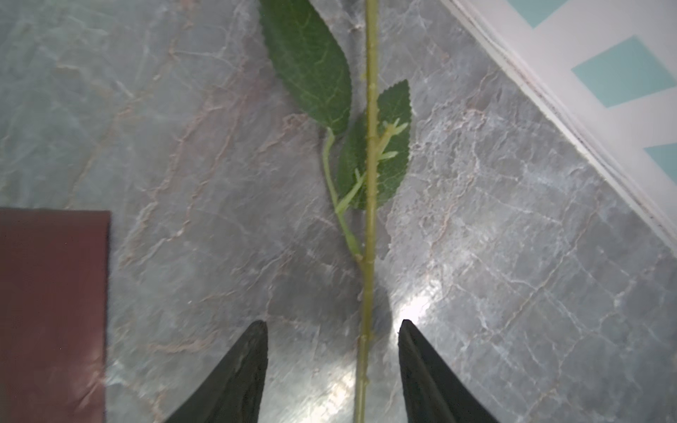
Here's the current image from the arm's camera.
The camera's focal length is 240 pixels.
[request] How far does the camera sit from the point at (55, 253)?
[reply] Approximately 10.3 centimetres
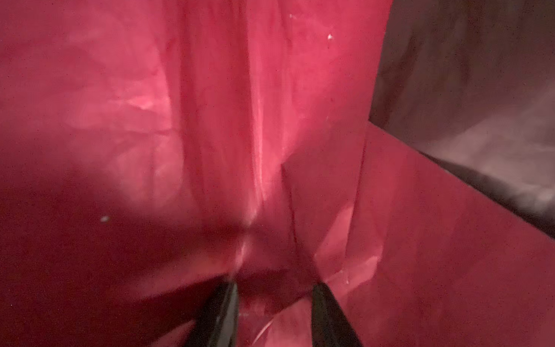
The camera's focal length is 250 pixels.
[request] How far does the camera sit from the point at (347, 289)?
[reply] Approximately 13.5 centimetres
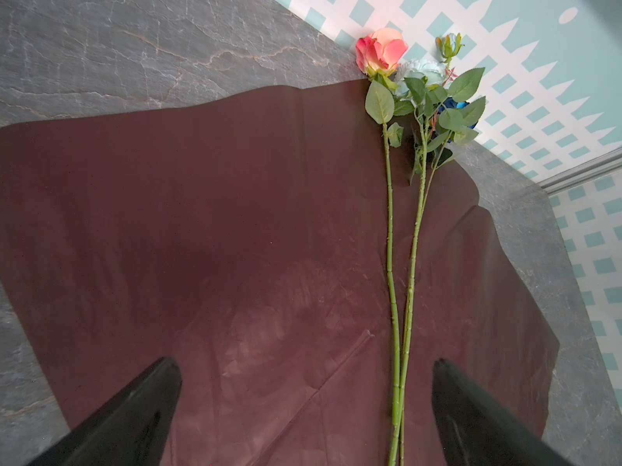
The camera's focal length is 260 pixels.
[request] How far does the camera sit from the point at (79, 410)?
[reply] Approximately 15.2 centimetres
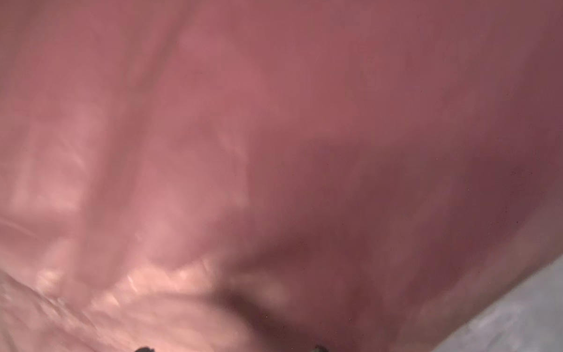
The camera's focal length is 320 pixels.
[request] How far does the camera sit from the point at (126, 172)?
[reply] Approximately 12.7 centimetres
